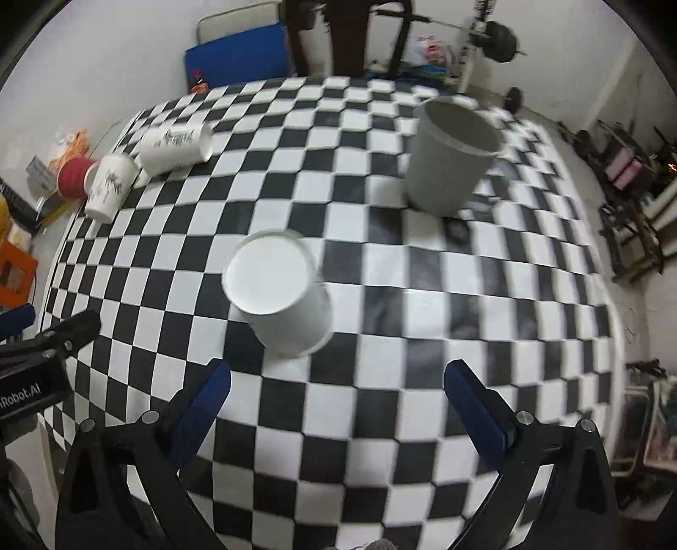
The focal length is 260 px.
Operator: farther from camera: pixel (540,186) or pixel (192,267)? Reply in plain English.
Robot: Pixel (540,186), I'd say.
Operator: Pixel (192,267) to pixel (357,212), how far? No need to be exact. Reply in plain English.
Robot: approx 14 centimetres
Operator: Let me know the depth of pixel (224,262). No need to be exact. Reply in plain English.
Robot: About 18 centimetres from the camera.
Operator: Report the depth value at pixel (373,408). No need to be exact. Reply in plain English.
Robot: Estimated at 15 centimetres.
